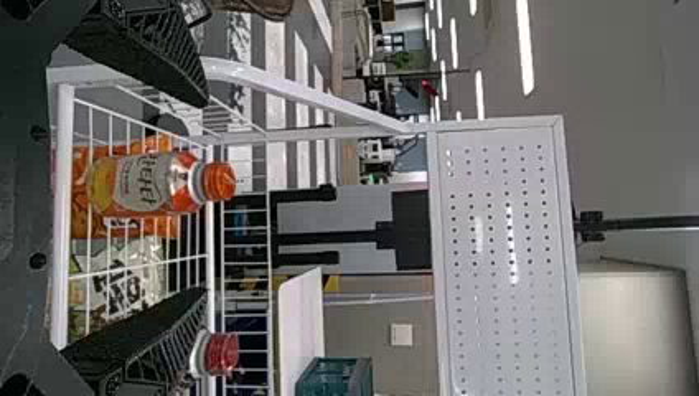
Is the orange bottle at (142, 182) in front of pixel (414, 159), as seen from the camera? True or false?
true

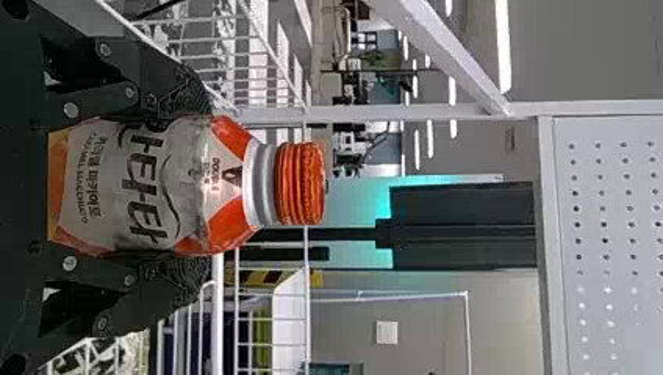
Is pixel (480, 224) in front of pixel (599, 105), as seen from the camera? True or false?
false

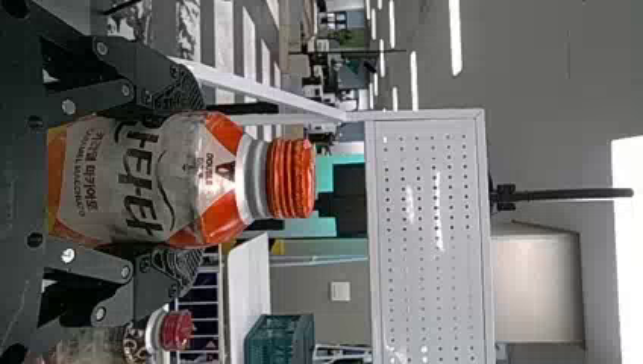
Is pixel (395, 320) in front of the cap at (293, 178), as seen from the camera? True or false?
false

